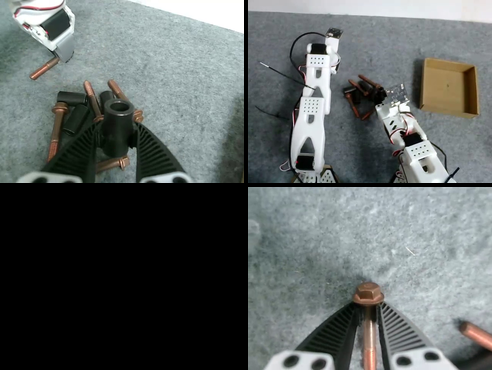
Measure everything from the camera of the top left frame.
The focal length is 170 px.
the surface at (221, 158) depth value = 18.7cm
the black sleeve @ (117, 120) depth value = 10.6cm
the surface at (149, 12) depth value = 37.2cm
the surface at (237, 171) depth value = 18.0cm
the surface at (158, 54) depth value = 28.9cm
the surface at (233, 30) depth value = 34.8cm
